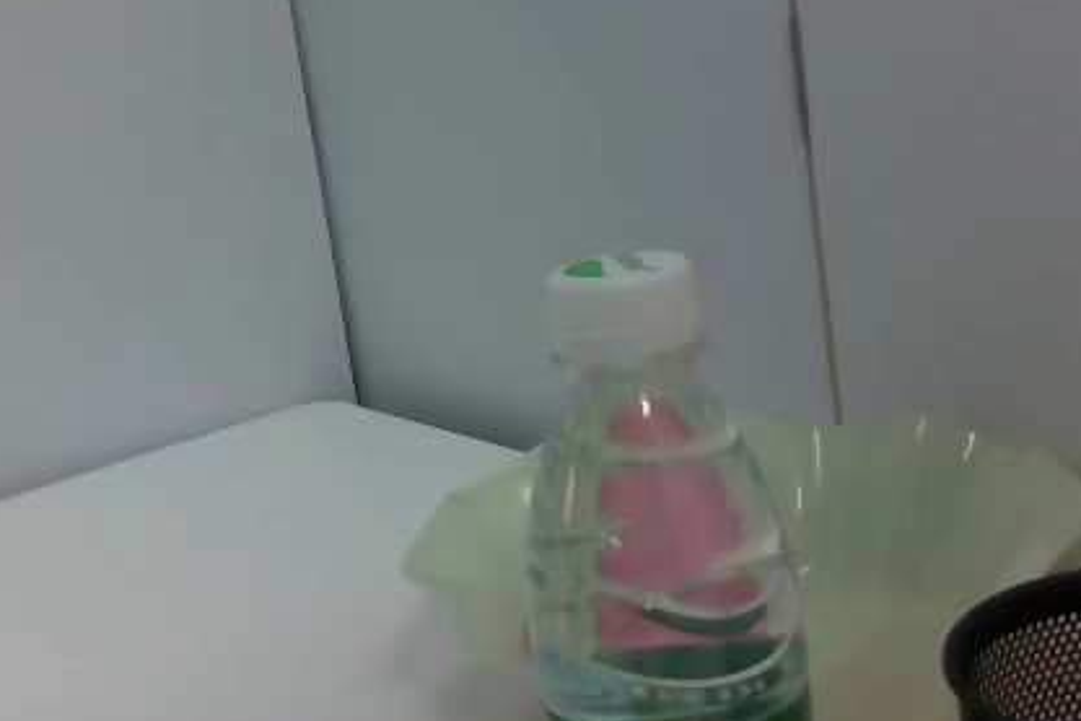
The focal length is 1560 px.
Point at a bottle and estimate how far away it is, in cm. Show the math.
Pixel: (675, 678)
Edge pixels: (533, 586), (793, 561)
Apparent size = sqrt((793 - 533)^2 + (586 - 561)^2) = 261 px
Physical size: about 5.7 cm
Distance from the camera = focal length * physical size / apparent size = 1560 * 5.7 / 261 = 34.1 cm
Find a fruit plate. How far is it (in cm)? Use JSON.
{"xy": [934, 496], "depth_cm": 56.5}
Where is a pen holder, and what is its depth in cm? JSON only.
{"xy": [1051, 701], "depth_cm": 32.8}
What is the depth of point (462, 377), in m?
0.899
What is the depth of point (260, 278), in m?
0.967
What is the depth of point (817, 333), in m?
0.644
